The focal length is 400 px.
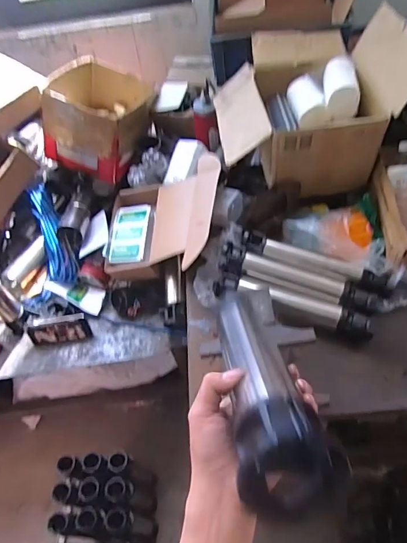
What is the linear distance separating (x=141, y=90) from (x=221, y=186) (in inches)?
21.14

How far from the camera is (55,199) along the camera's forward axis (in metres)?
1.286

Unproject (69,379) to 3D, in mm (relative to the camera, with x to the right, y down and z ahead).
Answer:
(-479, 390, 1419)

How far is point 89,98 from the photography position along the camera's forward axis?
1.415 meters

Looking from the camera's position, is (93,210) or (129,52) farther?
(129,52)

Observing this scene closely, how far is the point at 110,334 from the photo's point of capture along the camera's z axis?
1082 millimetres

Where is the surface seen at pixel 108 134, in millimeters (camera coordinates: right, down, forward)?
(-260, -374, 1140)

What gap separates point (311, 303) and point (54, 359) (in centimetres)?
67.7

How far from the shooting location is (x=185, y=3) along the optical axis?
58.06 inches

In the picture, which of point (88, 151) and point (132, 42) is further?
point (132, 42)

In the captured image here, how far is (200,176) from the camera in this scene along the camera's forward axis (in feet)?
3.553

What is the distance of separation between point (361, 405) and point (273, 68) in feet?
2.852

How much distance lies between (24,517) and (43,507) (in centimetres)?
7.9

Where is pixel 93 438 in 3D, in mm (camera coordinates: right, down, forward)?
(-423, 650, 1508)

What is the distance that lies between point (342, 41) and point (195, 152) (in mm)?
491

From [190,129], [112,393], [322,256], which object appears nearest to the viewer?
[322,256]

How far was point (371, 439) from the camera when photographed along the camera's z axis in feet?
4.275

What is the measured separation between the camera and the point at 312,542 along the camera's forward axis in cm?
116.5

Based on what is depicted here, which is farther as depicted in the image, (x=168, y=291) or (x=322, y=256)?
(x=168, y=291)

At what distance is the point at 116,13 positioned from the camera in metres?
1.495

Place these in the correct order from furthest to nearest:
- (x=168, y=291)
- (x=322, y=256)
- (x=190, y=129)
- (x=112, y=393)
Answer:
(x=112, y=393), (x=190, y=129), (x=168, y=291), (x=322, y=256)

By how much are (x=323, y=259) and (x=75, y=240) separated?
0.688m

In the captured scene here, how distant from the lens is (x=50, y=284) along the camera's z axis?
3.735 ft
